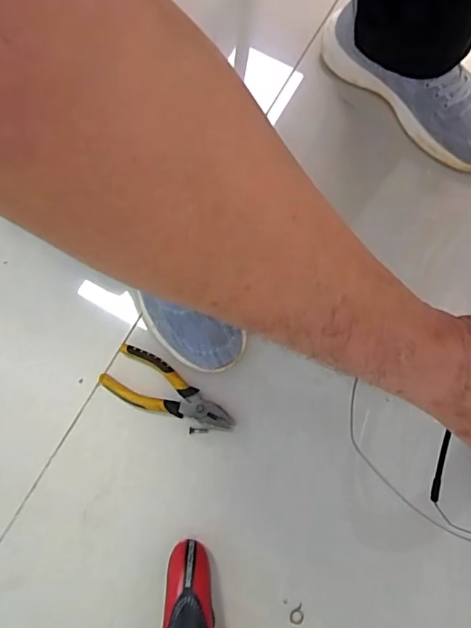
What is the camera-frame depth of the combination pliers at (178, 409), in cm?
56.8
